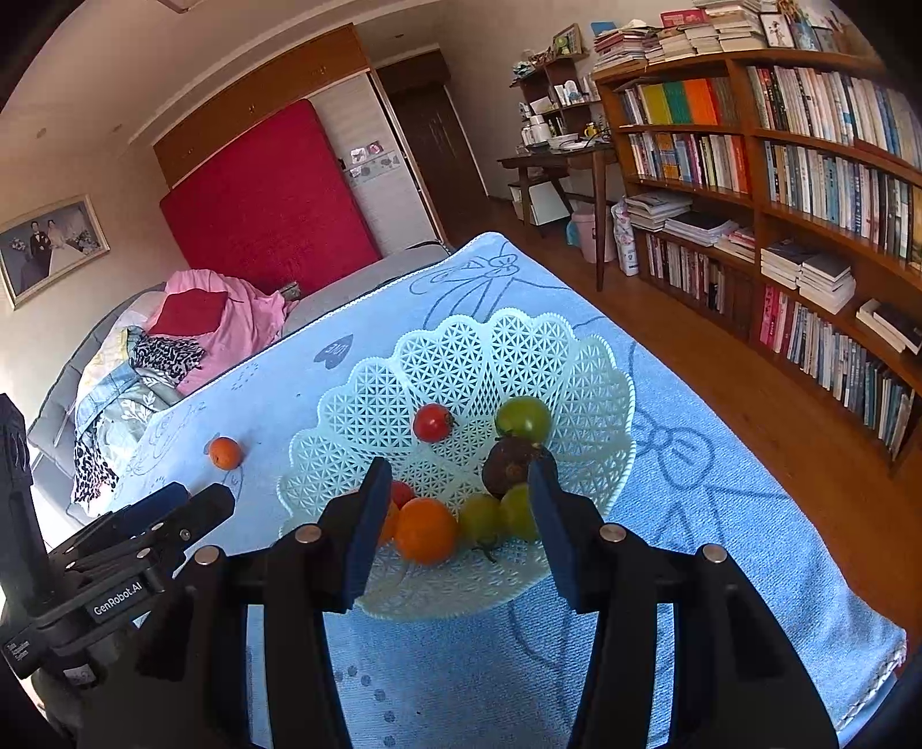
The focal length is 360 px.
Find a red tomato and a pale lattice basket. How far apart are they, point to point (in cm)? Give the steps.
Red tomato: at (433, 422), depth ≈ 24.7 cm
Pale lattice basket: at (461, 358), depth ≈ 27.7 cm
Offset in the image plane ≈ 5.0 cm
Depth offset = 27.7 - 24.7 = 3.0 cm
Distance = sqrt(offset in the image plane^2 + depth offset^2) = sqrt(5.0^2 + 3.0^2) = 5.8 cm
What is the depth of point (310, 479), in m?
0.214
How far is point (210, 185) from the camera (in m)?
2.340
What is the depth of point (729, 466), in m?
0.159
